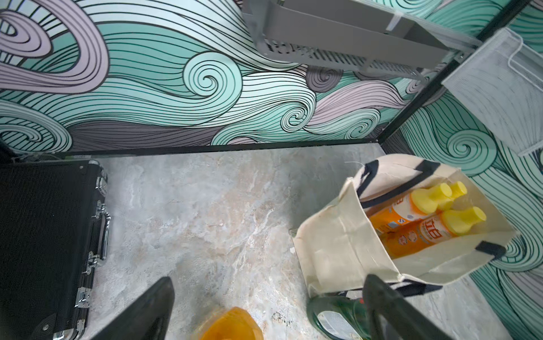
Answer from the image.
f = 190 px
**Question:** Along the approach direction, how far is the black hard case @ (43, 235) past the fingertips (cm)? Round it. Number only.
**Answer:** 18

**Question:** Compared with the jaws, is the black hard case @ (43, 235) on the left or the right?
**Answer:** left

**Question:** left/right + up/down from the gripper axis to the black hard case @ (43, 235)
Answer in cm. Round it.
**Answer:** left: 37, down: 14

